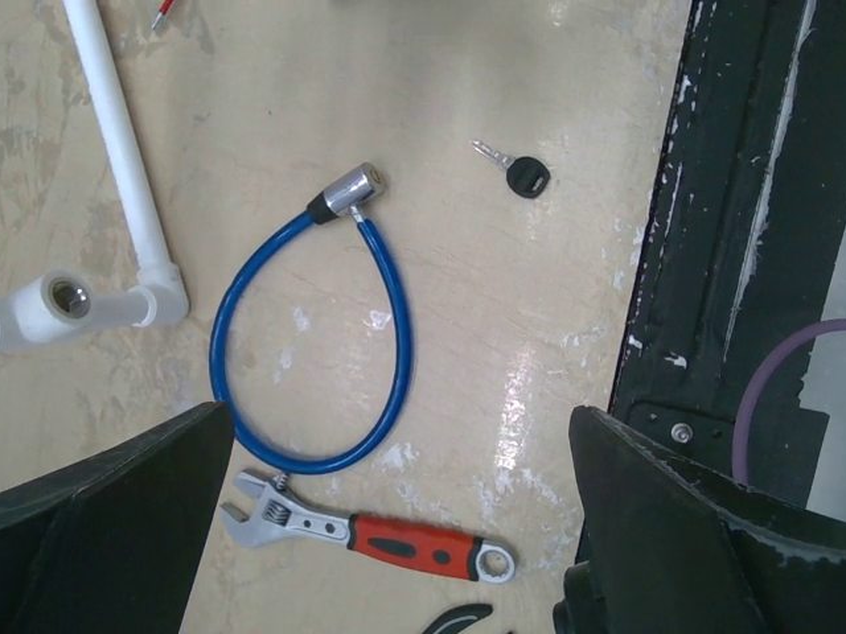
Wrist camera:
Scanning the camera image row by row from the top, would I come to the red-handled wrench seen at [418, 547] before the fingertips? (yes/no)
No.
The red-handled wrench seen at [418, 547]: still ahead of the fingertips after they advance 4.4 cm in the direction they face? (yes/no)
yes
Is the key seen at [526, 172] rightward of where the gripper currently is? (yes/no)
yes
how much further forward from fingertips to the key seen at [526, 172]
I'd say 26.1 cm.
